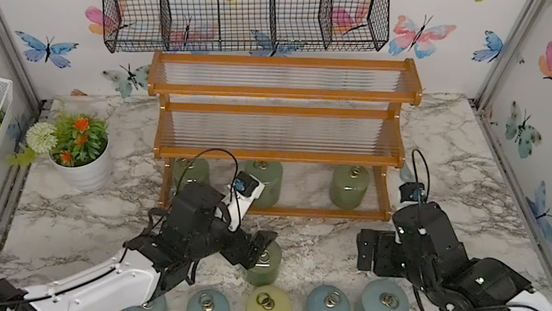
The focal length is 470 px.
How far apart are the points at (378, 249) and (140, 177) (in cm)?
58.0
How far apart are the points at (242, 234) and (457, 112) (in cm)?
77.1
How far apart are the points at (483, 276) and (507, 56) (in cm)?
76.4
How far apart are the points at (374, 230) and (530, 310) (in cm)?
25.6
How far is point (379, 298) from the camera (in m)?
0.81
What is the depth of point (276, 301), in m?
0.81
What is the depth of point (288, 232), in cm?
100.0
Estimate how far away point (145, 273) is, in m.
0.59
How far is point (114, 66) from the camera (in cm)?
118.4
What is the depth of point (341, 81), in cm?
122.7
